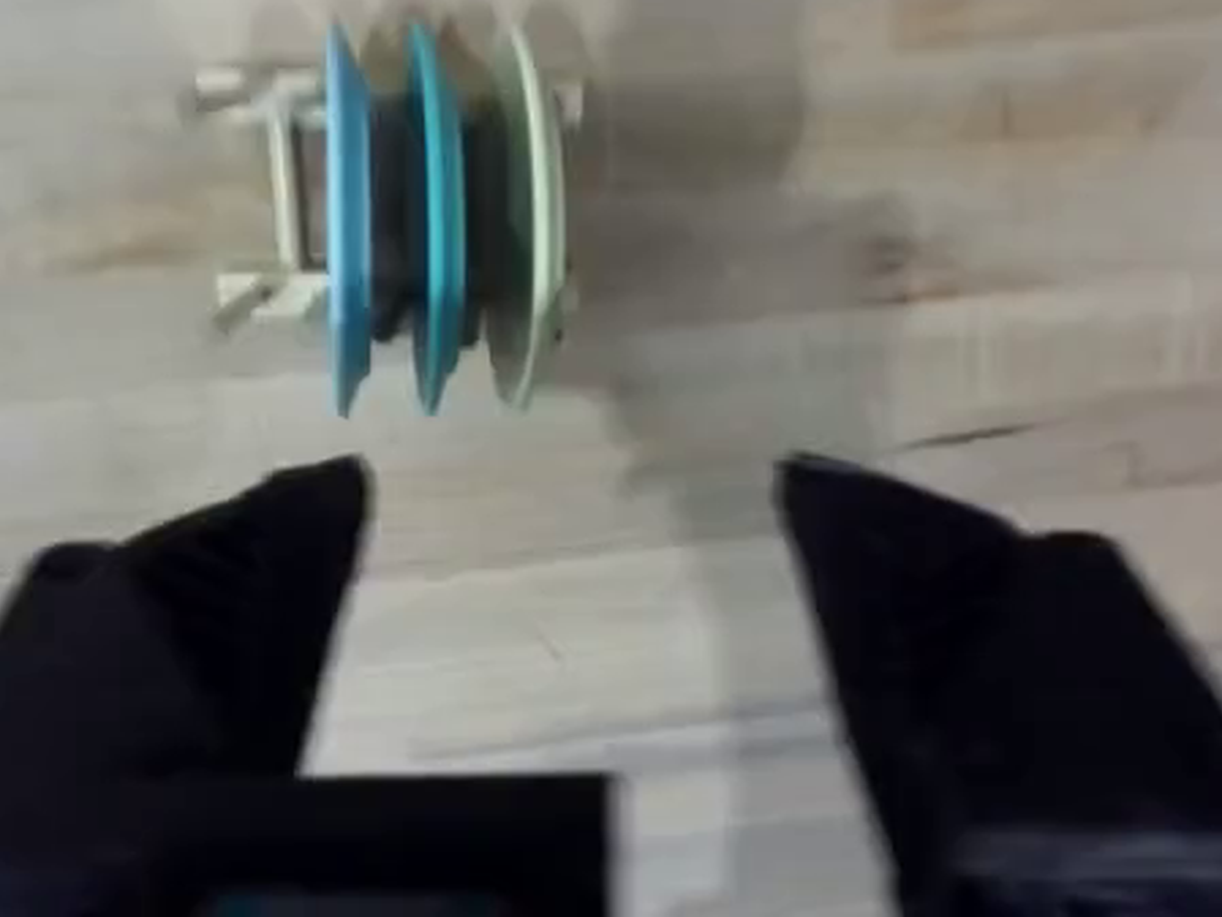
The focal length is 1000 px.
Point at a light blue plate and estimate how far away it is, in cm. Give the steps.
Pixel: (347, 85)
Edges: (347, 42), (351, 403)
Size in pixels = √((351 − 347)² + (403 − 42)²) = 361 px
True size ≈ 9.8 cm
Distance from the camera = focal length × true size ÷ size in pixels = 1000 × 9.8 ÷ 361 = 27.1 cm
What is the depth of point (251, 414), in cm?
37.8
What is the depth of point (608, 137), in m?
0.353
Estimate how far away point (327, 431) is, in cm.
38.2
